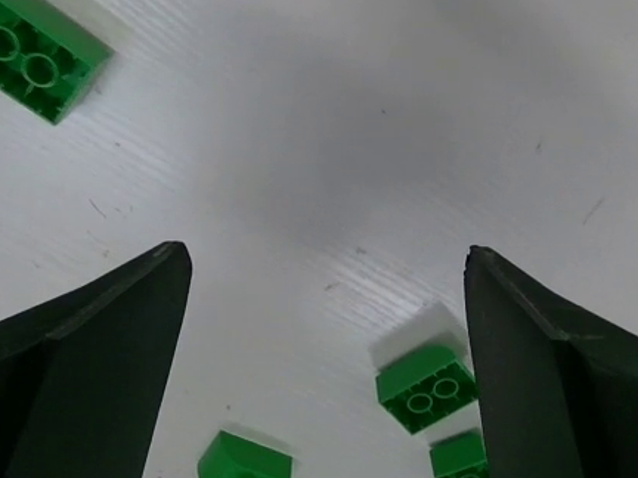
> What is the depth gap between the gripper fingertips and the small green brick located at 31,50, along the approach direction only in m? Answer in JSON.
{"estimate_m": 0.093}
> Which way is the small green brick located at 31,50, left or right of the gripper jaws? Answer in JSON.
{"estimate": "left"}
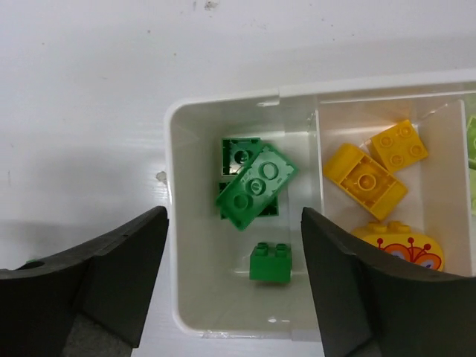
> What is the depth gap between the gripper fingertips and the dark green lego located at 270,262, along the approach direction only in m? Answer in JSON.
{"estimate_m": 0.013}
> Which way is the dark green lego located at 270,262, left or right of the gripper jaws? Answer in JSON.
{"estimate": "right"}
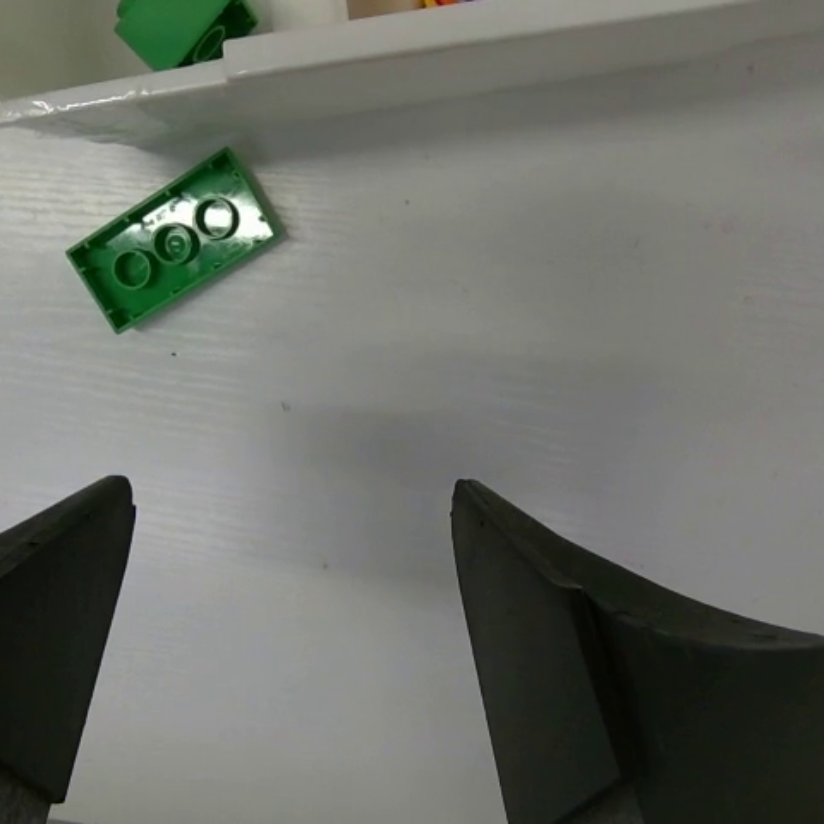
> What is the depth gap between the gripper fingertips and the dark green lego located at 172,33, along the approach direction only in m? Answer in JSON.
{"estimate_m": 0.113}
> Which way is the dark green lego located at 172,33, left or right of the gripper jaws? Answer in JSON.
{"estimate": "left"}
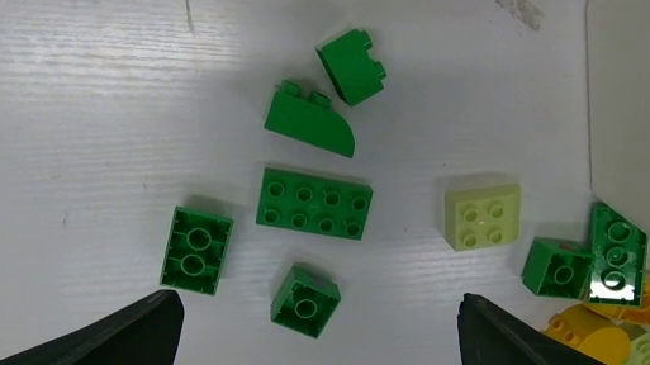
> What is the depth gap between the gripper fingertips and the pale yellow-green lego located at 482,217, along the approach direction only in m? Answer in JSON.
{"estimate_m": 0.117}
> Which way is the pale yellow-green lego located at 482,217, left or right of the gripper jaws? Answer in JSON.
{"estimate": "right"}
